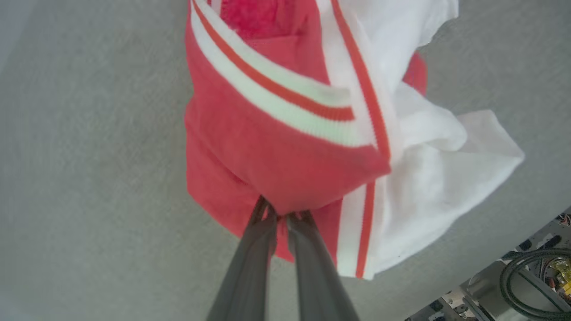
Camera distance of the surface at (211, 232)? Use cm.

The z-distance from the camera to the surface at (211, 232) is 20.5 centimeters.

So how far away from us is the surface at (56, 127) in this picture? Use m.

The range from the camera to the surface at (56, 127) is 0.198 meters.

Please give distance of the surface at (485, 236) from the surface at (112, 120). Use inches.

The real-world distance between the surface at (485, 236) and the surface at (112, 120) is approximately 14.5 inches.

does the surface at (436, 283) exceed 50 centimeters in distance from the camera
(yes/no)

no

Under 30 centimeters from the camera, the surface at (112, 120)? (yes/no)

yes

